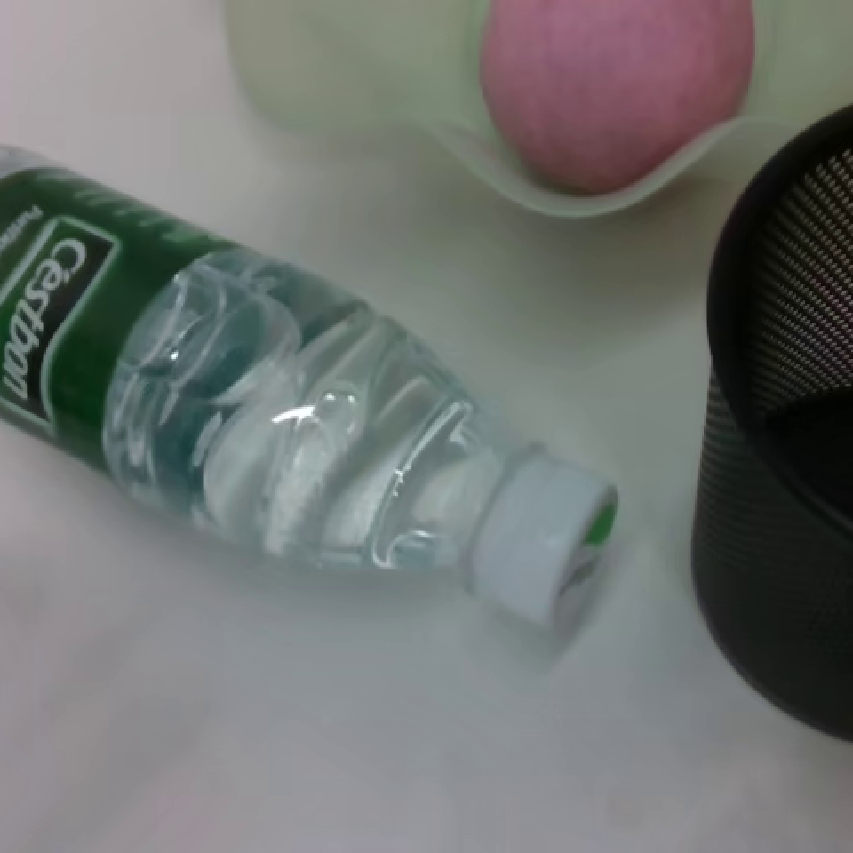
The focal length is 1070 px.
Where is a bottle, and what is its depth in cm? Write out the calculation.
Position in the image: (239, 391)
Edge pixels: (203, 528), (311, 276)
Apparent span = sqrt((311 - 203)^2 + (528 - 276)^2) = 274 px
True span: about 5.6 cm
Distance = focal length * true span / apparent span = 1070 * 5.6 / 274 = 21.9 cm
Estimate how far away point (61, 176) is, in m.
0.239
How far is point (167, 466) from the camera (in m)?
0.214
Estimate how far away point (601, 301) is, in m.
0.272
